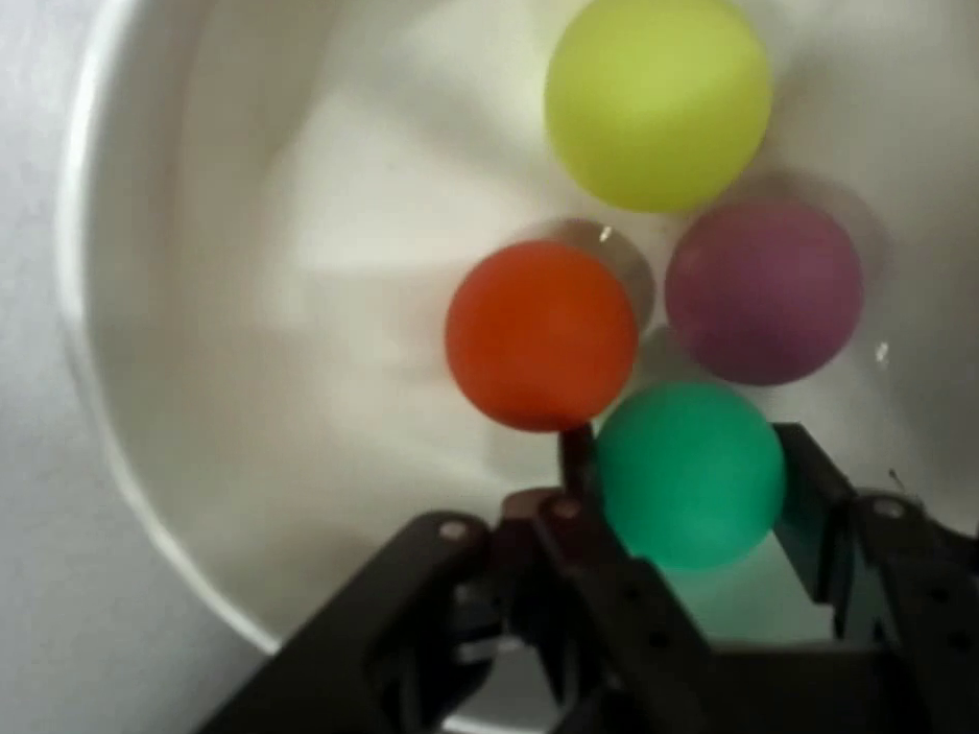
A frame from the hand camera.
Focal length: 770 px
**Question:** If the red ball at [540, 337] drifted to the right in the image and the green ball at [689, 478] didn't move, would the two get closer horizontally?
**Answer:** yes

**Question:** Which direction, right or left in the image, do you nudge the green ball at [689, 478] to move it nearer the red ball at [540, 337]?
**Answer:** left

**Question:** In a horizontally flipped, selfie-style version of this photo, is the yellow ball at [657, 102] on the right or left?
**Answer:** left

